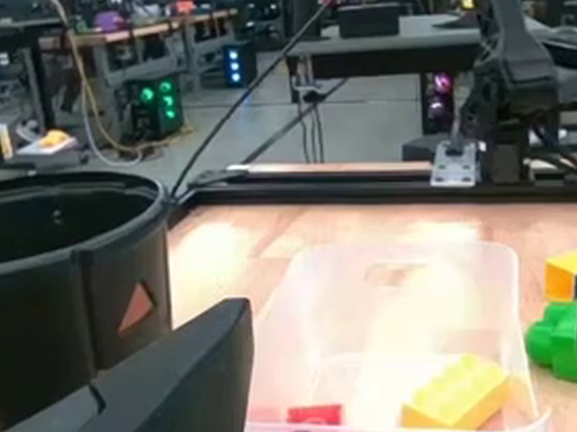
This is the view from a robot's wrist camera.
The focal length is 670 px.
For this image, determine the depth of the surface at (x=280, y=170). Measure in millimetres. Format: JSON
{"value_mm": 888}
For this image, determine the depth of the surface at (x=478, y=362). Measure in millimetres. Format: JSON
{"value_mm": 398}
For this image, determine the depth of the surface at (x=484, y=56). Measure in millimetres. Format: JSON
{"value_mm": 713}
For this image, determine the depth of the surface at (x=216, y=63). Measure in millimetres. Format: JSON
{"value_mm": 5172}
